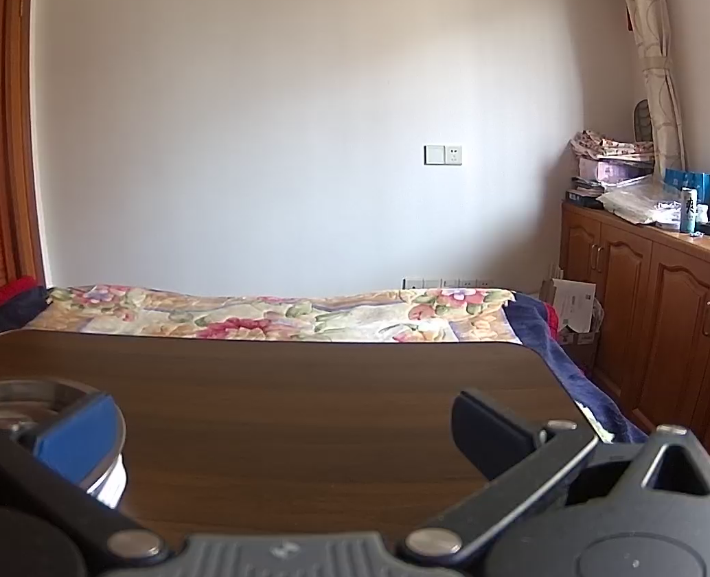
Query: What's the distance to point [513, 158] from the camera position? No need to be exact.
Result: ~2.1 metres
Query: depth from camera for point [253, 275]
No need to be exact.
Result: ~2.2 metres
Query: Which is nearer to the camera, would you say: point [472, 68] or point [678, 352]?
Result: point [678, 352]
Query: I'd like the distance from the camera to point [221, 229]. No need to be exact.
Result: ~2.2 metres
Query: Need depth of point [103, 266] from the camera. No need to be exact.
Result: ~2.2 metres
